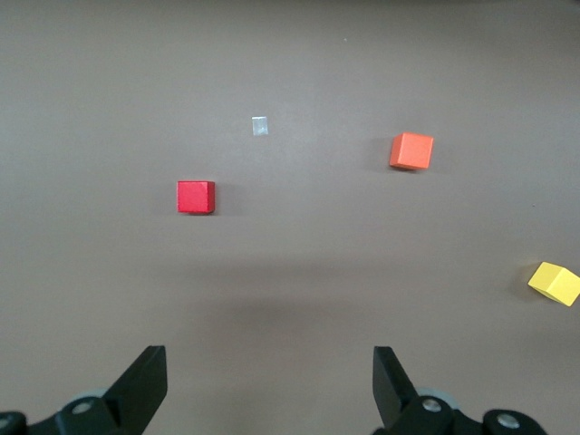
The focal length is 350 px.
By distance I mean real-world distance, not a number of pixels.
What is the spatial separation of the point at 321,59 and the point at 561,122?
420 mm

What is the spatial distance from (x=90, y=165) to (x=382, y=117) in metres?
0.490

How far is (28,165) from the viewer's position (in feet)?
1.880

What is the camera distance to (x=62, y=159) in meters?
0.574

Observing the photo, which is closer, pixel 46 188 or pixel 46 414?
pixel 46 188

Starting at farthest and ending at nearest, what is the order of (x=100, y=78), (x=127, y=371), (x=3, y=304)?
(x=3, y=304) > (x=100, y=78) > (x=127, y=371)

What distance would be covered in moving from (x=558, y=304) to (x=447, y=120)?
394 mm

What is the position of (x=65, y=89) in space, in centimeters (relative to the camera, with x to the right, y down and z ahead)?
(-36.6, -21.3, 56.0)

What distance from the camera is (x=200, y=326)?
616 millimetres

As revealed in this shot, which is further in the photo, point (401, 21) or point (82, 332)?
point (82, 332)

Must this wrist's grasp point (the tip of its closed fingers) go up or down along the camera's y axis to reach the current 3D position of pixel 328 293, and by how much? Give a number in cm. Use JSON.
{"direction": "down", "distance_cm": 6.4}

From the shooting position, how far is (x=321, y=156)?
58.6 cm

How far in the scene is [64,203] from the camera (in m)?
0.583

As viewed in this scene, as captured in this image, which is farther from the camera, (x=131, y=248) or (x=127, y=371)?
(x=131, y=248)

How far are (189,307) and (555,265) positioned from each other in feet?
2.144

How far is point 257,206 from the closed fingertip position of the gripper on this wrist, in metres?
0.440

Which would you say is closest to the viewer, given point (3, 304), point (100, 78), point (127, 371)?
point (127, 371)

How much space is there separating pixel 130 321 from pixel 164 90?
0.397 metres

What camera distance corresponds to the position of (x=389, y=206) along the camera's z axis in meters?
0.600

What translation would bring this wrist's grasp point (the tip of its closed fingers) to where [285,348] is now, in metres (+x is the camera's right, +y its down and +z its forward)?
(-0.004, 0.164, 0.461)

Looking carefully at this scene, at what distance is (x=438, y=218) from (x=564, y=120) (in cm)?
26.6

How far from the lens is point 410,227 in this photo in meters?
0.606

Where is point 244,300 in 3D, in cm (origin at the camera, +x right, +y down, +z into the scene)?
(-8.5, 13.8, 61.2)

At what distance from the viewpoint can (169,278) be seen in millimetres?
604

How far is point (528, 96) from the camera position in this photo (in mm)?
582

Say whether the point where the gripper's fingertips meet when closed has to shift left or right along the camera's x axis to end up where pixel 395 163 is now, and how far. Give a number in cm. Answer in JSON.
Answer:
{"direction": "right", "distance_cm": 17.4}

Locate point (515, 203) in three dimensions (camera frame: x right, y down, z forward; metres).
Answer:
(0.386, -0.031, 0.605)
